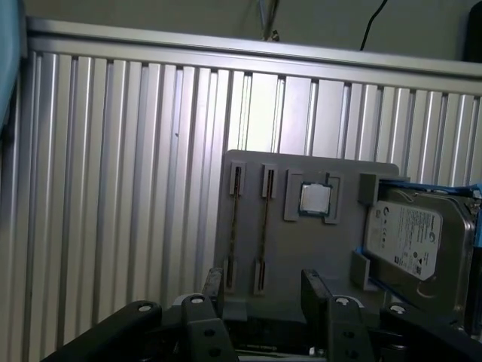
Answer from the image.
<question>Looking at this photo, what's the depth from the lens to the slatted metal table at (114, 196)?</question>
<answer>The slatted metal table at (114, 196) sits about 34.7 centimeters away.</answer>
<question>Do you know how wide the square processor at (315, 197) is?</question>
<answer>Maybe 3.3 centimeters.</answer>
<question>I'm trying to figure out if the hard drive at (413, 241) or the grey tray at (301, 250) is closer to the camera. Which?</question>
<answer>I'd say the hard drive.</answer>
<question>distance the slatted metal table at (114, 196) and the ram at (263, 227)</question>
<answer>Around 17.8 centimeters.</answer>
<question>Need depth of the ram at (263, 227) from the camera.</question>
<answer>That's 34.5 centimeters.</answer>
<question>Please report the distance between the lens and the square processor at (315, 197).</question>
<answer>About 33.6 centimeters.</answer>
